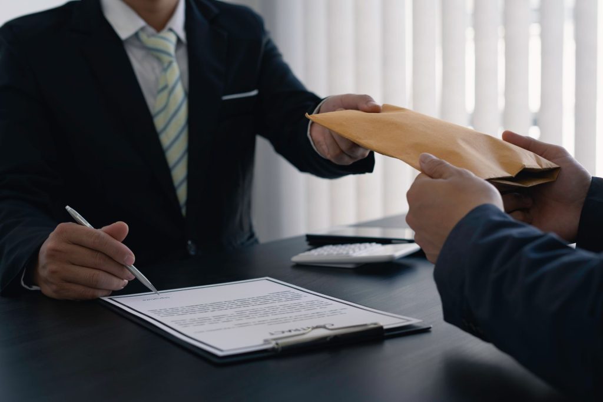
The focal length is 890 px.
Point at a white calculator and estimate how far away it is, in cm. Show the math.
Pixel: (355, 253)
Endpoints: (291, 258), (419, 249)
Size in the image = √((419 − 291)² + (258 − 249)²) = 128 px
Real size ≈ 17.4 cm
Distance = focal length × real size ÷ size in the image = 890 × 17.4 ÷ 128 = 121.0 cm
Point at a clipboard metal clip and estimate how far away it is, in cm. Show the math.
Pixel: (327, 336)
Endpoints: (264, 342), (383, 329)
Size in the image = √((383 − 264)² + (342 − 329)²) = 120 px
Real size ≈ 11.5 cm
Distance = focal length × real size ÷ size in the image = 890 × 11.5 ÷ 120 = 85.3 cm
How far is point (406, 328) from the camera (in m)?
0.901
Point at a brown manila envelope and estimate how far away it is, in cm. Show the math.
Pixel: (440, 144)
Endpoints: (305, 115), (557, 173)
Size in the image = √((557 − 305)² + (173 − 115)²) = 259 px
Real size ≈ 29.7 cm
Distance = focal length × real size ÷ size in the image = 890 × 29.7 ÷ 259 = 102.1 cm
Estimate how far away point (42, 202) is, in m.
1.370
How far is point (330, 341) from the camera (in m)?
0.851
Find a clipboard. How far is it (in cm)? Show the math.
Pixel: (254, 328)
Endpoints: (102, 304), (428, 328)
Size in the image = √((428 − 102)² + (328 − 304)²) = 327 px
Real size ≈ 33.4 cm
Distance = focal length × real size ÷ size in the image = 890 × 33.4 ÷ 327 = 90.9 cm
